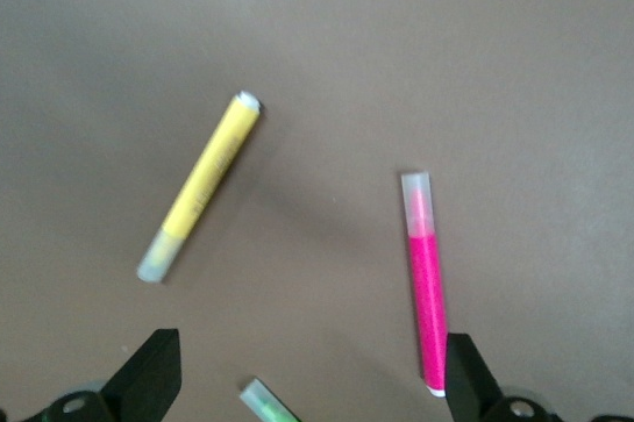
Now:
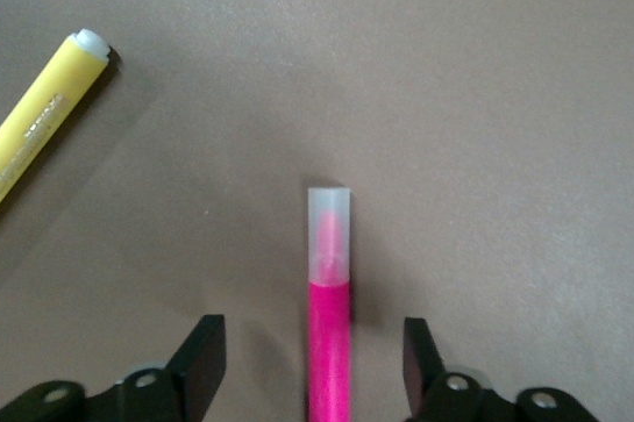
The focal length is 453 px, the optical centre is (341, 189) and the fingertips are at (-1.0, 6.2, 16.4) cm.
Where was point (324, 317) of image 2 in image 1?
[422, 257]
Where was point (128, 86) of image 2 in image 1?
[272, 126]
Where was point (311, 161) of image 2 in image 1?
[399, 157]
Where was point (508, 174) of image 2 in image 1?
[535, 149]
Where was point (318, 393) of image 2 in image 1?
[423, 306]
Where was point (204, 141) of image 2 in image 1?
[325, 155]
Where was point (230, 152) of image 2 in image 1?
[345, 160]
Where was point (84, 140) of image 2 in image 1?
[248, 165]
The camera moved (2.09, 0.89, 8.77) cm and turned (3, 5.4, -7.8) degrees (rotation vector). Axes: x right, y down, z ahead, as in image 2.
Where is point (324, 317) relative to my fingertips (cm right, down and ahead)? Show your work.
Same point in image 1: (422, 257)
Lens distortion: small
Without the rotation = (422, 257) rotated by (-3, -5.4, 7.8) degrees = (368, 288)
Shift in x = 368 - 324 = 44 px
Pixels from centre = 368 - 341 = 27 px
Depth = (focal length · move right - pixels from centre · move ahead) / shift = (453 · 2.09 - 27 · 8.77) / 44 = (946.77 - 236.79) / 44 = 709.98 / 44 = 16.1 cm
Right of the camera = (x - centre x) · depth / focal length = (324 - 341) · 16.1 / 453 = -0.6 cm
Down from the camera = (y - centre y) · depth / focal length = (317 - 189) · 16.1 / 453 = 4.5 cm
From the fingertips = (right, down, depth) - fingertips = (-0.6, 4.5, 16.1) - (-1.0, 6.2, 16.4) = (0.4, -1.7, -0.3) cm
Would the fingertips close on that exact spot? maybe
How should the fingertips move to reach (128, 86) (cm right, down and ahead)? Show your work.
Same point in image 1: (272, 126)
Lens distortion: small
Without the rotation = (272, 126) rotated by (-3, -5.4, 7.8) degrees = (236, 137)
Shift in x = 236 - 128 = 108 px
Pixels from centre = 236 - 341 = -105 px
Depth = (focal length · move right - pixels from centre · move ahead) / shift = (453 · 2.09 - (-105) · 8.77) / 108 = (946.77 - (-920.85)) / 108 = 1867.62 / 108 = 17.3 cm
Right of the camera = (x - centre x) · depth / focal length = (128 - 341) · 17.3 / 453 = -8.1 cm
Down from the camera = (y - centre y) · depth / focal length = (86 - 189) · 17.3 / 453 = -3.9 cm
From the fingertips = (right, down, depth) - fingertips = (-8.1, -3.9, 17.3) - (-1.0, 6.2, 16.4) = (-7.1, -10.1, 0.9) cm
Would the fingertips close on that exact spot? no
